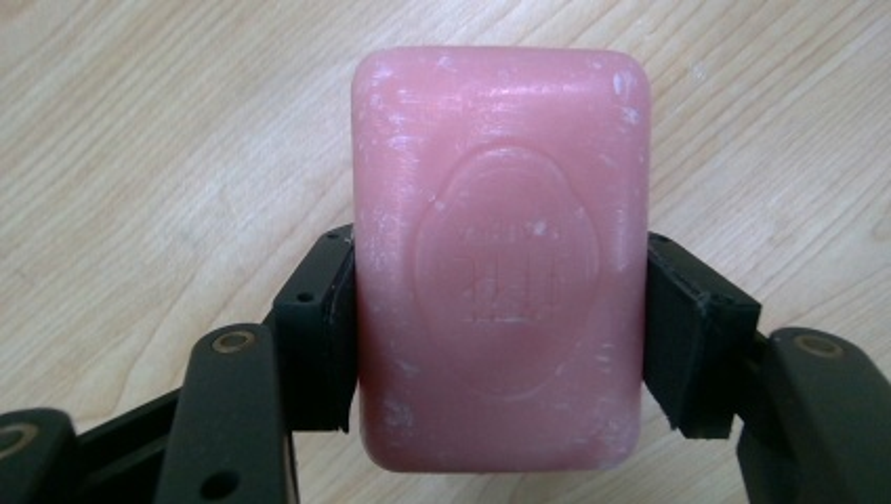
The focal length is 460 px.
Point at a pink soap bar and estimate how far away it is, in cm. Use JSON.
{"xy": [503, 131], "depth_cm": 6.5}
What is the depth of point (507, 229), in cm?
6.6
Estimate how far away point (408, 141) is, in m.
0.07
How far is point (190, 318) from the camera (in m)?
0.15
